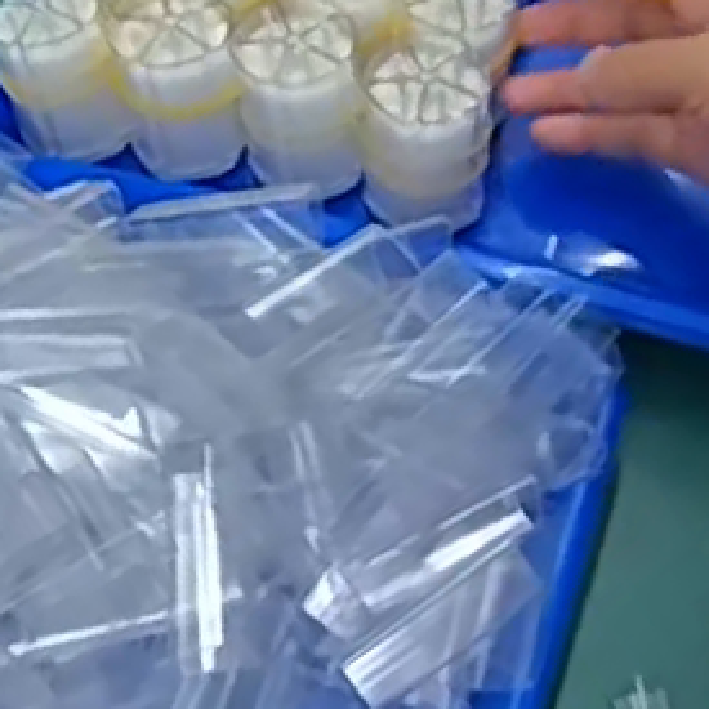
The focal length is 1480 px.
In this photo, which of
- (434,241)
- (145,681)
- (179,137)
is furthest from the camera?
(179,137)

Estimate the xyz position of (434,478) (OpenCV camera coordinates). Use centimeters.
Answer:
(2.3, 3.5, 42.4)

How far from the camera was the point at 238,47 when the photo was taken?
18.45 inches

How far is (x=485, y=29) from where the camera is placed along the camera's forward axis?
0.48 meters

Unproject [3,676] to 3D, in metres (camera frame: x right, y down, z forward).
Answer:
(-0.089, 0.082, 0.390)

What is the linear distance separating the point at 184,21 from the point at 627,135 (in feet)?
0.49

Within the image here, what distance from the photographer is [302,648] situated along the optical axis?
41.2 centimetres

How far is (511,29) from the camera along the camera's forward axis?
19.53 inches

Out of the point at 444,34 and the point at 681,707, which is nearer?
the point at 681,707

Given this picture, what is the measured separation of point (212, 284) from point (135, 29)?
3.97 inches

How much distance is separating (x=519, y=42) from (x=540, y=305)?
105 mm

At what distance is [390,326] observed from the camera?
1.449 ft

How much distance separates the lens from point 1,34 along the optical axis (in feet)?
1.58

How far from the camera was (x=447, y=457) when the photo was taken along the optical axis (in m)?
0.42

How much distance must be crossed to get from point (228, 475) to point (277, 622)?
0.138 ft

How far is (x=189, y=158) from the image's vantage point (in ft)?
1.69

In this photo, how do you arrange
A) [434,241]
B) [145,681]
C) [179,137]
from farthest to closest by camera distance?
[179,137]
[434,241]
[145,681]

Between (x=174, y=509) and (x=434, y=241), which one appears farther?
(x=434, y=241)

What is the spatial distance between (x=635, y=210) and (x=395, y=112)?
10.9cm

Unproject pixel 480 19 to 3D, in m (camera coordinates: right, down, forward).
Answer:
(0.041, -0.110, 0.480)

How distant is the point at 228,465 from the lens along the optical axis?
1.356 feet

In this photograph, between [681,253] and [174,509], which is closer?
[174,509]

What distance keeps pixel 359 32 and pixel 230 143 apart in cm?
6.4
